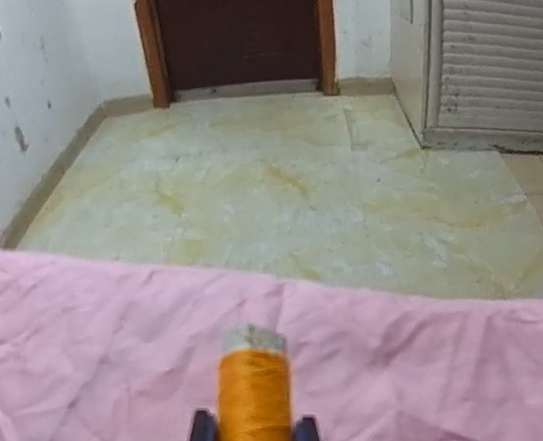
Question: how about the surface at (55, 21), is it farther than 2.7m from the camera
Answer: no

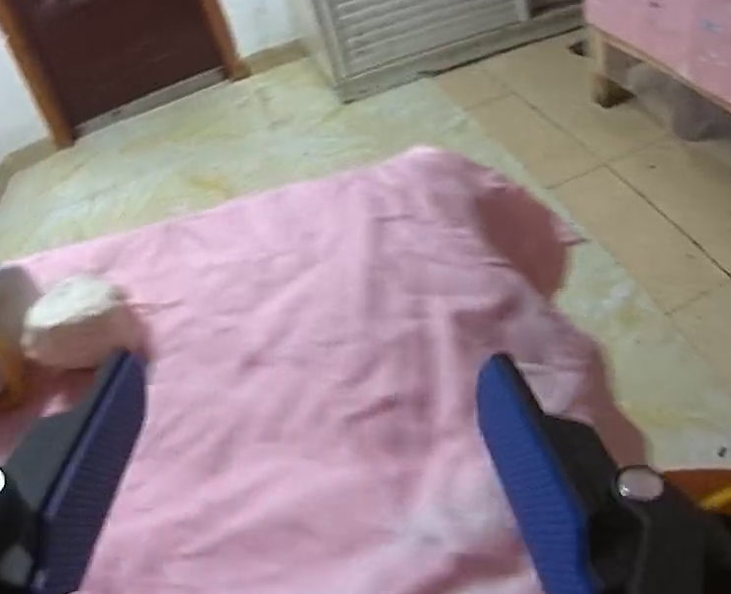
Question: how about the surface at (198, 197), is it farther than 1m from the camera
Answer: yes

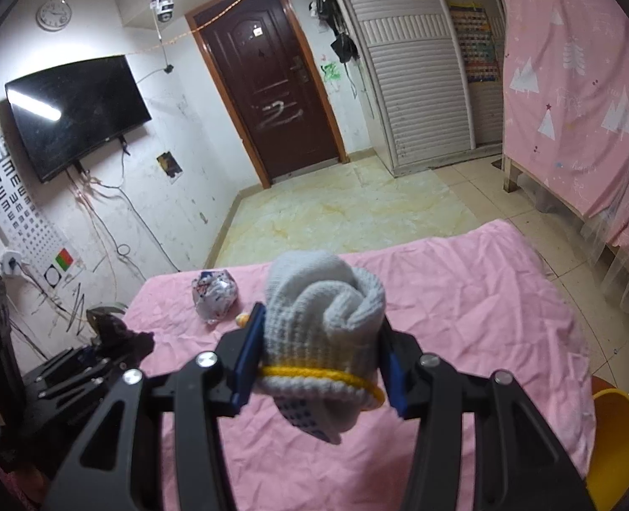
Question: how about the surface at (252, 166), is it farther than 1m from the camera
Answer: yes

